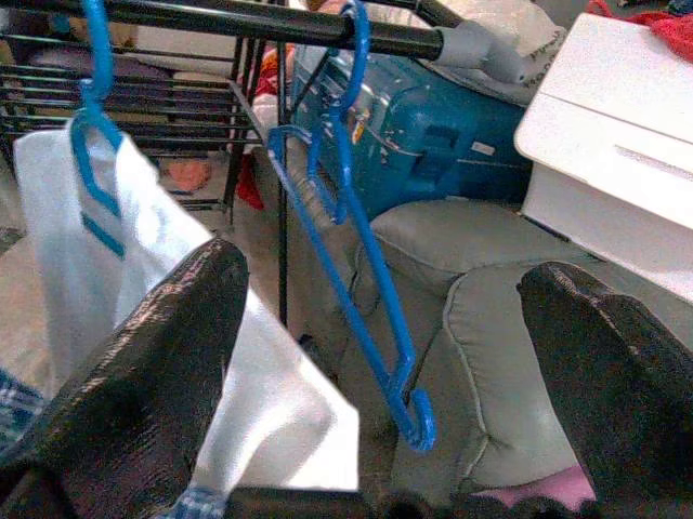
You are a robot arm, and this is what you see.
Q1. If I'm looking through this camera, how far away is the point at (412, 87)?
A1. The depth is 640 mm.

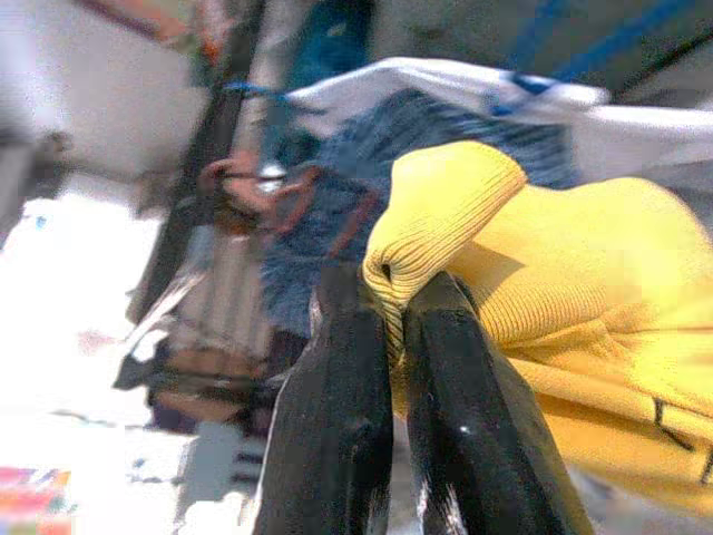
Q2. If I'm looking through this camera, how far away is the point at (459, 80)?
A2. The depth is 519 mm.

